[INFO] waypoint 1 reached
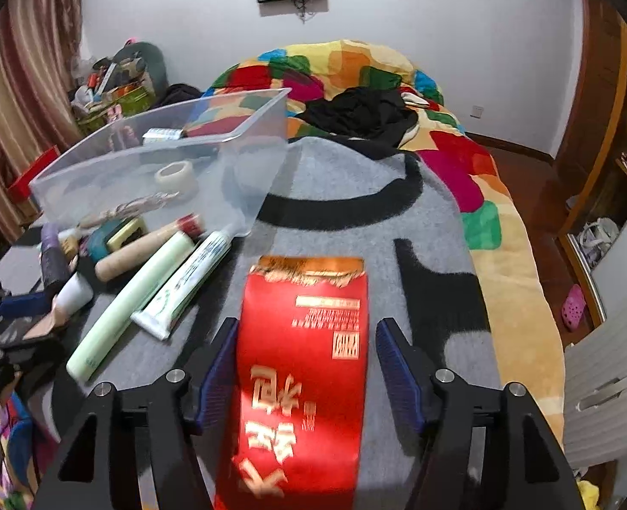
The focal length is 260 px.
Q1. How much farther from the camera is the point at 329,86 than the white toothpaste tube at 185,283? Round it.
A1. 60 centimetres

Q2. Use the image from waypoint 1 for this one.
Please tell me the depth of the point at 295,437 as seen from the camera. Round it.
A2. 8 centimetres

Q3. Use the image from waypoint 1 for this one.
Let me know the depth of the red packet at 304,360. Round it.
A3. 10 centimetres

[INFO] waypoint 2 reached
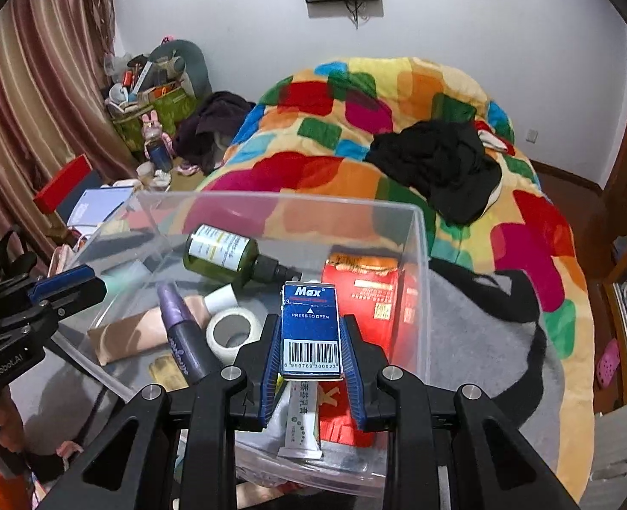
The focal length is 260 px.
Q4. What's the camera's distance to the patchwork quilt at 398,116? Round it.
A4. 64 centimetres

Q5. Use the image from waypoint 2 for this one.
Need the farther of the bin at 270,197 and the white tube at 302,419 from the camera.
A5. the bin

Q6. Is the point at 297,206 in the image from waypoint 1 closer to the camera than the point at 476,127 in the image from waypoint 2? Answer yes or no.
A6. yes

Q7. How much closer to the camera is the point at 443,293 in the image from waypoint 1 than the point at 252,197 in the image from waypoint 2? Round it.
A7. 5 centimetres

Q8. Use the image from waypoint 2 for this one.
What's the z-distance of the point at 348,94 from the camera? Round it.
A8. 63 centimetres

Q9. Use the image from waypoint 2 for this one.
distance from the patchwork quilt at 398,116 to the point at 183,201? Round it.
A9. 66 centimetres

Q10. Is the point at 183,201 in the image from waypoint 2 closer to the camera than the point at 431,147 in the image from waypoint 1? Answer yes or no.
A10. yes

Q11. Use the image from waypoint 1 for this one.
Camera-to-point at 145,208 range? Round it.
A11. 15 centimetres

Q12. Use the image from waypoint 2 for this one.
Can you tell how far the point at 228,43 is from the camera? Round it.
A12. 121 centimetres

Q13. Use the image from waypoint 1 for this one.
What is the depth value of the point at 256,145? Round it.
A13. 17 centimetres

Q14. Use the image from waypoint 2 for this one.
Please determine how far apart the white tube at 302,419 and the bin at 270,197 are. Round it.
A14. 15 centimetres

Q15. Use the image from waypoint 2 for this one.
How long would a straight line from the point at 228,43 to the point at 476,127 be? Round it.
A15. 153 centimetres

